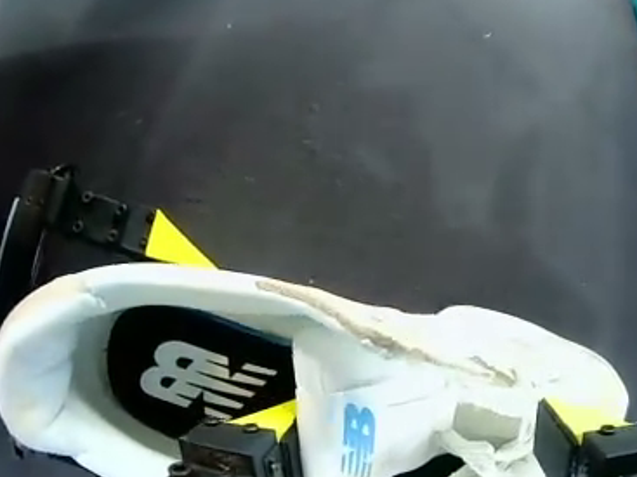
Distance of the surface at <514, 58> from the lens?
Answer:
Roughly 228 mm from the viewpoint.
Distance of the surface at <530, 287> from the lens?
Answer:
Roughly 199 mm from the viewpoint.
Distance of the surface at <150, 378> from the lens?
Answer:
Roughly 142 mm from the viewpoint.
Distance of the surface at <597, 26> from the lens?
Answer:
Roughly 248 mm from the viewpoint.
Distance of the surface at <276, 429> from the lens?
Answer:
Roughly 88 mm from the viewpoint.
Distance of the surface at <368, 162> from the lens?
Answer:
Roughly 206 mm from the viewpoint.
